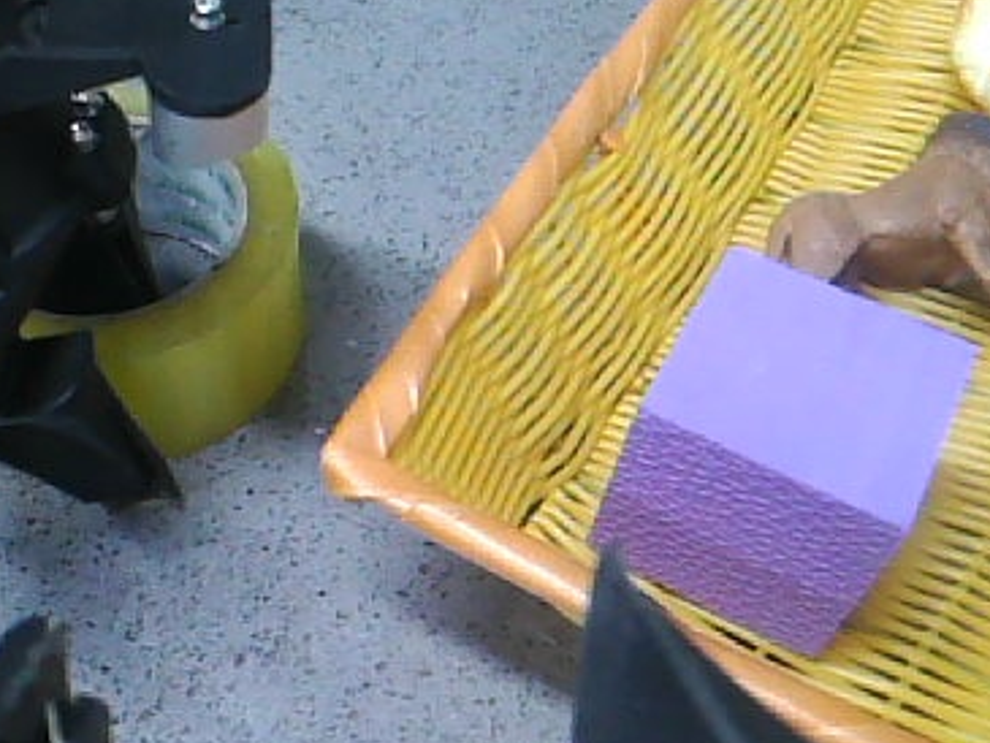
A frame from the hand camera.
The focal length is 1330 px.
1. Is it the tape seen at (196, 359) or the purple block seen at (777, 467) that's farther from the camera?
tape
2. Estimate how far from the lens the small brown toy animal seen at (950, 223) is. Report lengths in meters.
0.381
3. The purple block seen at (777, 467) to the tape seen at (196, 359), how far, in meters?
0.148
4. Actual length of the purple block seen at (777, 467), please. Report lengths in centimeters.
8.1
